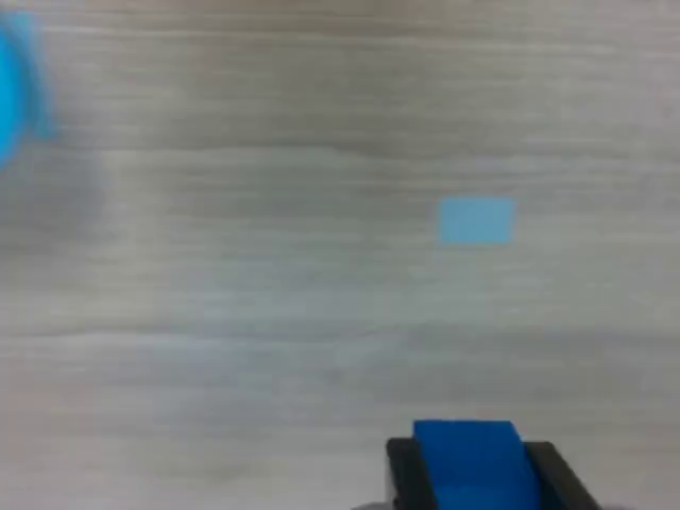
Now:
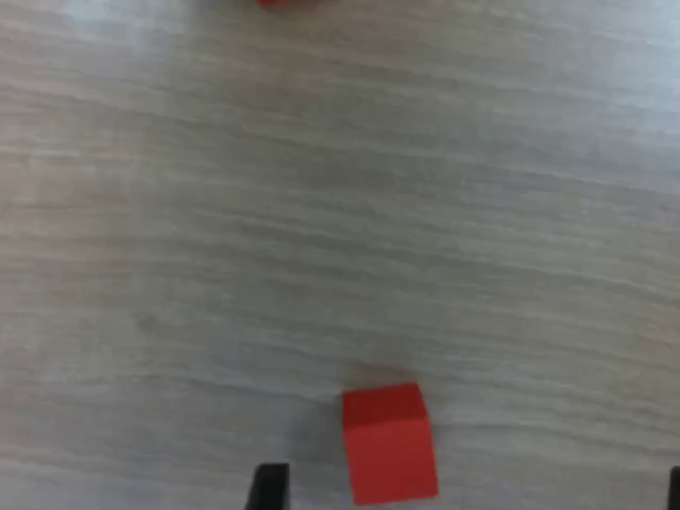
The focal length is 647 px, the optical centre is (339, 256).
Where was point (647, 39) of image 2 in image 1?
out of view
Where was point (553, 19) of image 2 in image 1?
out of view
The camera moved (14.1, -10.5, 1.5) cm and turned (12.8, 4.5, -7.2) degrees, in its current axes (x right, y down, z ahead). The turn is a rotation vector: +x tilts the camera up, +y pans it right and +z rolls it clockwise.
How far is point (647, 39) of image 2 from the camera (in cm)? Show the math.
In image 1: out of view, so can't triangulate
Depth by eye ≈ 19.2 cm
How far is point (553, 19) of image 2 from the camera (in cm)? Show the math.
In image 1: out of view, so can't triangulate
Depth by eye ≈ 19.0 cm
